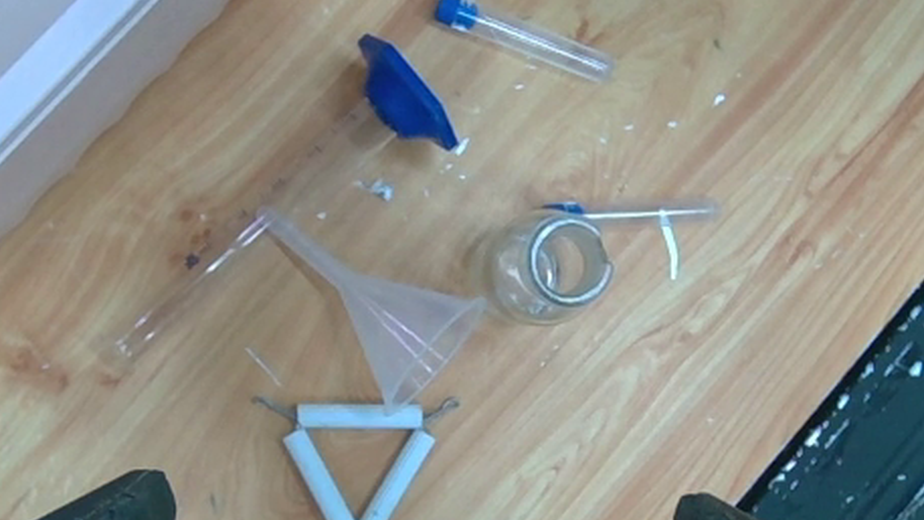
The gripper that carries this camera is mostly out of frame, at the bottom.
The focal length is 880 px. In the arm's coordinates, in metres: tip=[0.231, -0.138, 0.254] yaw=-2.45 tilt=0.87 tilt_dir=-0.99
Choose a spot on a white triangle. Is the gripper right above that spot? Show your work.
White triangle: at (354, 468)
Spot straight below the gripper: (353, 427)
Offset right in the image ≈ 0.001 m
Offset up in the image ≈ -0.019 m
Image right, in the arm's axes = (cos(yaw), sin(yaw)) = (cos(-2.45), sin(-2.45)) = (-0.770, -0.638)
Image up, in the arm's axes = (-sin(yaw), cos(yaw)) = (0.638, -0.770)
Move = offset right × image right + offset up × image up = 0.001 × (-0.770, -0.638) + (-0.019) × (0.638, -0.770) = (-0.013, 0.014) m
Target = tip + move = (0.231, -0.138) + (-0.013, 0.014) = (0.218, -0.124) m
Length of the move = √((-0.013)² + 0.014²) = 0.019 m
Lined up (within 0.02 m)? 0.019 < 0.02, so yes
